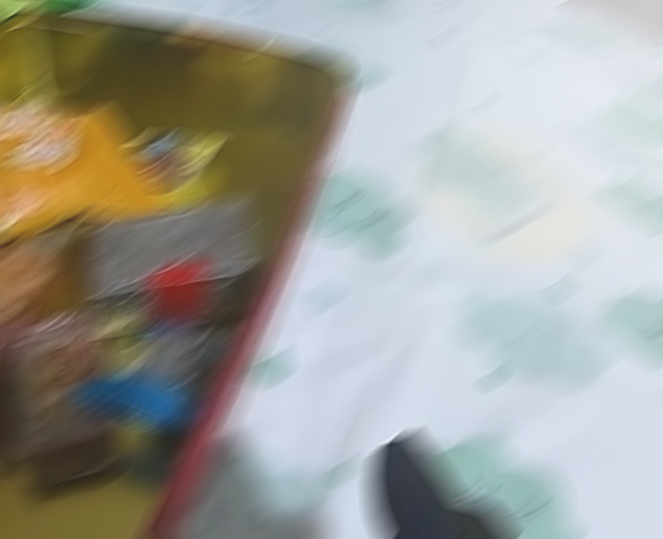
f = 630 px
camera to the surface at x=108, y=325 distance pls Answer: About 20.2 cm.
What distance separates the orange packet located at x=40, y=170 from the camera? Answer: About 19.6 cm.
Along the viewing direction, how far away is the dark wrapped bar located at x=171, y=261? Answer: About 20.8 cm.
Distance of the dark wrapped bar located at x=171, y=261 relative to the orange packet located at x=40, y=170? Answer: About 5.7 cm.
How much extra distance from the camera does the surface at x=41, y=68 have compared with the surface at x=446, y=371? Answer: About 6.2 cm.
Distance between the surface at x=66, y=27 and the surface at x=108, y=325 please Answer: About 17.3 cm.
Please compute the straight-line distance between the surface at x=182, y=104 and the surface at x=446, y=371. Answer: About 18.5 cm.
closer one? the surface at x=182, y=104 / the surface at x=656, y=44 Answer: The surface at x=182, y=104.
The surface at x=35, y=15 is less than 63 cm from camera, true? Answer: Yep.
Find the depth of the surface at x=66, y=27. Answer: About 28.0 cm.
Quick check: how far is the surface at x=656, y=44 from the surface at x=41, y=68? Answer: About 52.7 cm.
